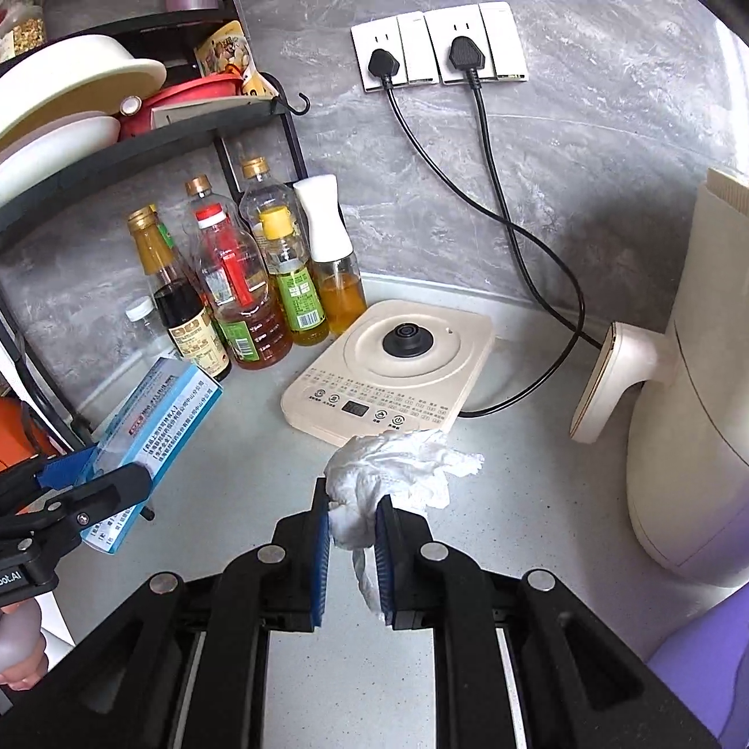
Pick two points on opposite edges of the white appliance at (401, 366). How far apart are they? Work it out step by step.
True span ≈ 20.5 cm
Opposite edges: (293, 382), (487, 355)
Span in pixels = sqrt((487 - 293)^2 + (382 - 355)^2) = 196 px
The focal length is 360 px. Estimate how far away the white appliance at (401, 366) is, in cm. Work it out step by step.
Distance = focal length * true span / span in pixels = 360 * 20.5 / 196 = 37.7 cm
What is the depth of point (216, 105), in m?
0.26
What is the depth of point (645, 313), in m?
0.27
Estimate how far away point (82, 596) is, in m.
0.25
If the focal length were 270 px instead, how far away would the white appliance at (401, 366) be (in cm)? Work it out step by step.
Distance = focal length * true span / span in pixels = 270 * 20.5 / 196 = 28.2 cm
